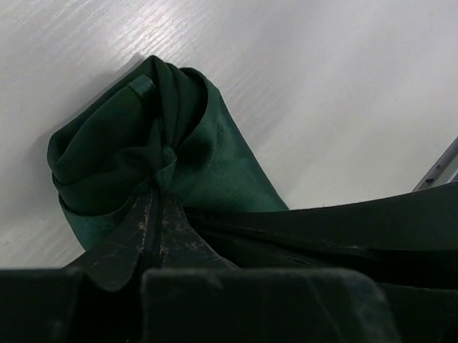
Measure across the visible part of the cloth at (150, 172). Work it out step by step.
Actual size ≈ 8.4 cm
Endpoints: (69, 220), (234, 123)
Apparent size = √((234 − 69)² + (220 − 123)²) = 191 px
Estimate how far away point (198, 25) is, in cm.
17.6
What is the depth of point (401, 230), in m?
0.093
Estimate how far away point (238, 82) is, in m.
0.197
